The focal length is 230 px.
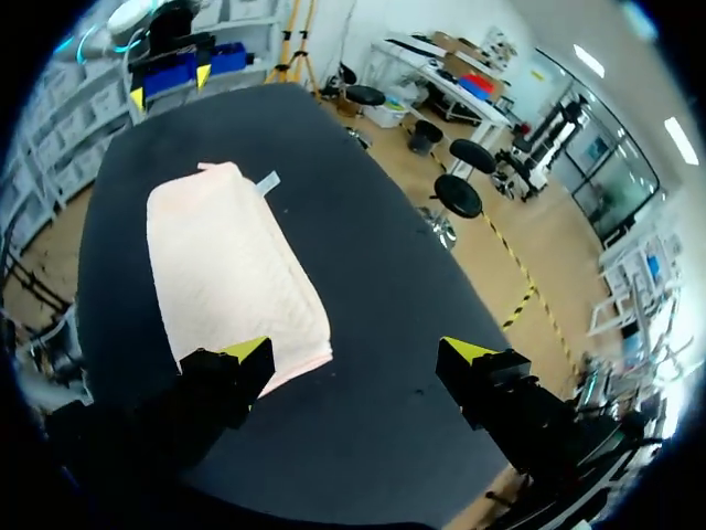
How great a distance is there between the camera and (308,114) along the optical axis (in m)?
0.513

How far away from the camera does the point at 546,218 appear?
200.7 centimetres

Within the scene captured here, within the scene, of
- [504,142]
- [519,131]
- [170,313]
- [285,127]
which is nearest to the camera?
[170,313]

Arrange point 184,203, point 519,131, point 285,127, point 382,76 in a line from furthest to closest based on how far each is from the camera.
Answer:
point 519,131 > point 382,76 > point 285,127 > point 184,203

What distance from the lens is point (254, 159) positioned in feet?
1.305

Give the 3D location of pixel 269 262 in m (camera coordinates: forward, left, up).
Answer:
(0.305, 0.122, 0.000)

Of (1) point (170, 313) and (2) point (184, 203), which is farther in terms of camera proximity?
(2) point (184, 203)

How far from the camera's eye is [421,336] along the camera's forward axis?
1.013ft

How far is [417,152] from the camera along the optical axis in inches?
69.60

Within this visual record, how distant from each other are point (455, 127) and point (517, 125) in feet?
7.243

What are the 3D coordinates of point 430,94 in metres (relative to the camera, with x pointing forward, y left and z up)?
(2.268, -0.912, 2.119)

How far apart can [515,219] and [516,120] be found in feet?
10.228

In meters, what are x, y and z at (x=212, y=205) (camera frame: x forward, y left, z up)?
(0.311, 0.233, 0.090)

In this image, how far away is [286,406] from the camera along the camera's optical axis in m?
0.228

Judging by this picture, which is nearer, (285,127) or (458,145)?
(285,127)

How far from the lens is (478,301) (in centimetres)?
35.8

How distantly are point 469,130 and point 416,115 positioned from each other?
45.52 inches

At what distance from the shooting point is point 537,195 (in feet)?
7.224

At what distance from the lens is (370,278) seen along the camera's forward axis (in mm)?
333

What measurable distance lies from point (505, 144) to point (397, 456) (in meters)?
3.765

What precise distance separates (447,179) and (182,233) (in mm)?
1232

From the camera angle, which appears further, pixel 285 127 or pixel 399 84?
pixel 399 84

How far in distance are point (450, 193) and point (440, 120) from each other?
6.324ft
